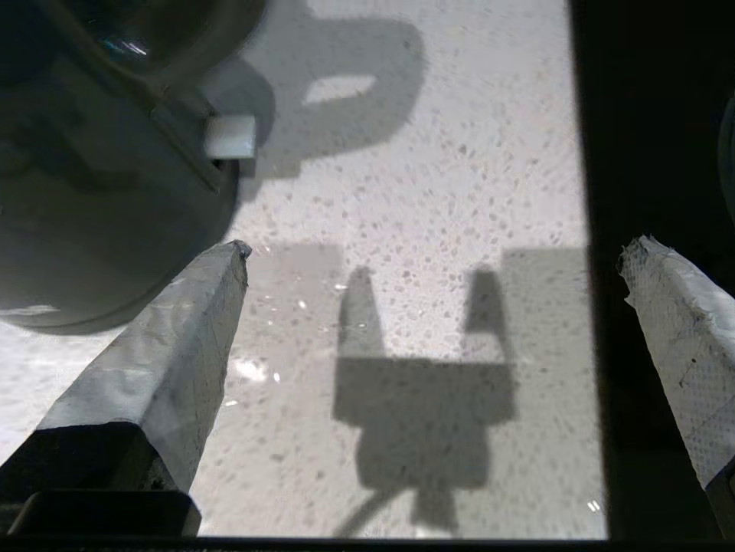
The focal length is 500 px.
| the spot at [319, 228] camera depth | 0.235 metres |
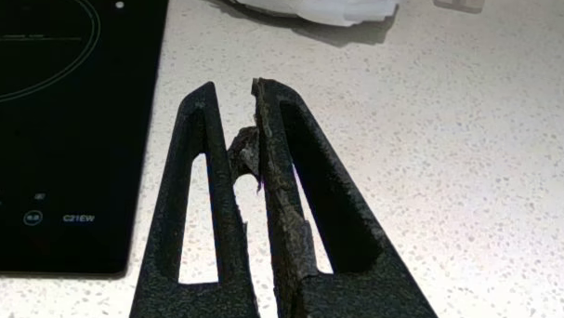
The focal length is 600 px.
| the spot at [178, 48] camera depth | 0.531 metres |
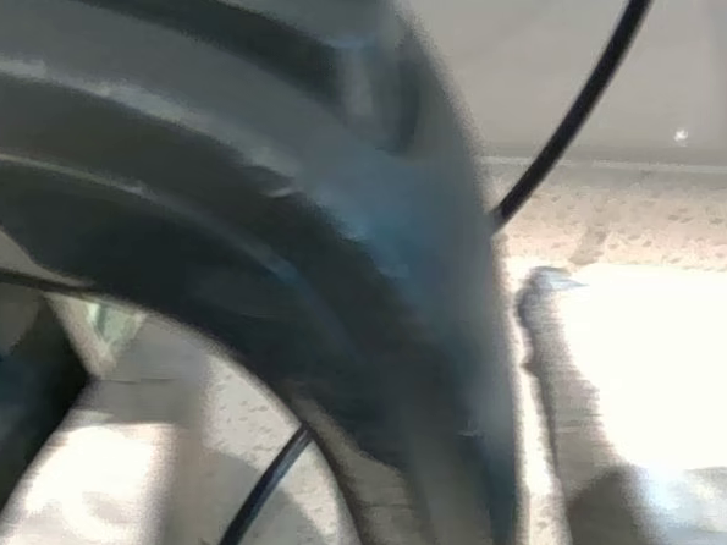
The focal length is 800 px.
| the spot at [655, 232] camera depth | 0.366 metres |
